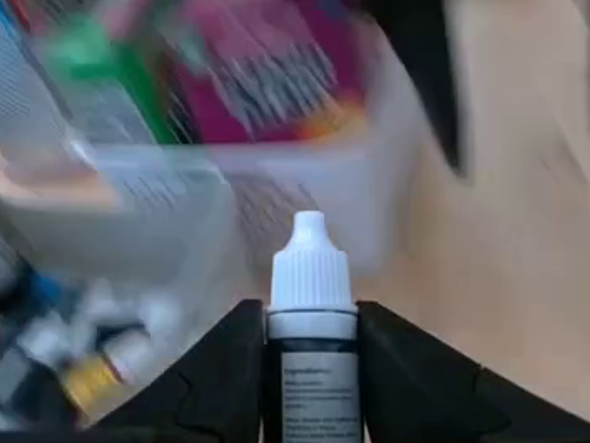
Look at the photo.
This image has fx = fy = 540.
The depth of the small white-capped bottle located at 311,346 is 93 millimeters.
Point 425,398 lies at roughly 70 millimeters from the camera.
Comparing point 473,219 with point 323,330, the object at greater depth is point 473,219.
